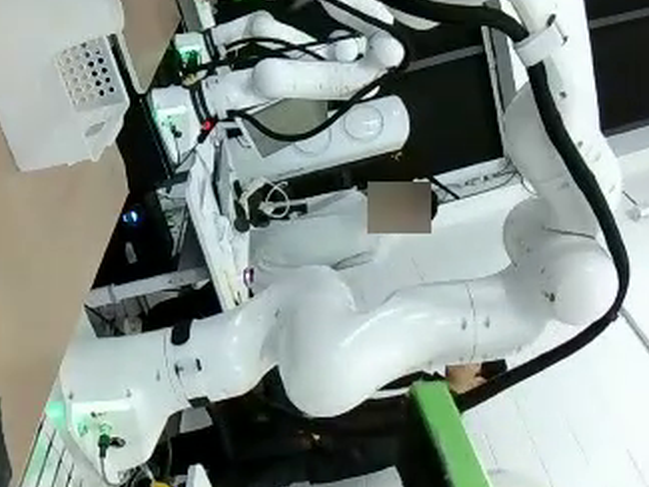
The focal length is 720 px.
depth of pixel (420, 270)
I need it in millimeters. approx. 4348 mm
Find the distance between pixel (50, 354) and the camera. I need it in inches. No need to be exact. approx. 23 in
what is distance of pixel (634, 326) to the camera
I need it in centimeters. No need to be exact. approx. 330 cm
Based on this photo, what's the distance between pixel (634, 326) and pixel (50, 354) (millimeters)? approx. 3246 mm
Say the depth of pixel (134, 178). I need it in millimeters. approx. 1893 mm
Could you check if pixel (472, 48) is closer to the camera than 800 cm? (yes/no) yes
